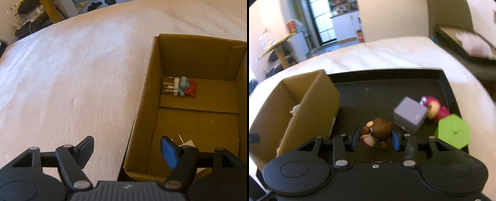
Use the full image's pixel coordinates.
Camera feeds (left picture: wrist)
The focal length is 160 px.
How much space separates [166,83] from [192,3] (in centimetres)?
41.1

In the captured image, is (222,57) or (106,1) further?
(106,1)

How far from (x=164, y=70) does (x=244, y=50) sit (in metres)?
0.141

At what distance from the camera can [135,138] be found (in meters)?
0.142

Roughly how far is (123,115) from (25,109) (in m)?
0.287

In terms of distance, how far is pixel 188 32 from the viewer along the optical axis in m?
0.352

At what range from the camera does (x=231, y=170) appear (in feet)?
0.193

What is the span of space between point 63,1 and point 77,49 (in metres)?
1.344

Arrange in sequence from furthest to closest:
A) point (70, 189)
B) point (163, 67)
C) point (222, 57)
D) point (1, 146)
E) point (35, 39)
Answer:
1. point (35, 39)
2. point (1, 146)
3. point (163, 67)
4. point (222, 57)
5. point (70, 189)

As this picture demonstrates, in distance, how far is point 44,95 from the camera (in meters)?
0.371

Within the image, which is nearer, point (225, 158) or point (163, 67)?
point (225, 158)

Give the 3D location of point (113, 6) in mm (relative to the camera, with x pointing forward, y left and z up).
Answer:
(571, 45, 391)

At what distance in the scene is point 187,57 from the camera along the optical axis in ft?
0.732

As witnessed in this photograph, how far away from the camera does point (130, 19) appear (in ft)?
1.531

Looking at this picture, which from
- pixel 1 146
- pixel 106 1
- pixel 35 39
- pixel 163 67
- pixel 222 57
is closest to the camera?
pixel 222 57

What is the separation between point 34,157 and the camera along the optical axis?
7.8 centimetres

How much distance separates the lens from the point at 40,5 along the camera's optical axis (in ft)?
3.755

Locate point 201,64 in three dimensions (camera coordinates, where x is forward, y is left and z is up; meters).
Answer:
(0.223, -0.125, 0.058)

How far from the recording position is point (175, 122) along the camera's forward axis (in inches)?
8.91

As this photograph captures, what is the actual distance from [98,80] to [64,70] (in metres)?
0.131

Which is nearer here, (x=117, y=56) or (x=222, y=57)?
(x=222, y=57)

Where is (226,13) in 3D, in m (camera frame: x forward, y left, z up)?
(0.363, -0.328, 0.282)

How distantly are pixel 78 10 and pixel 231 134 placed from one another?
7.273 feet
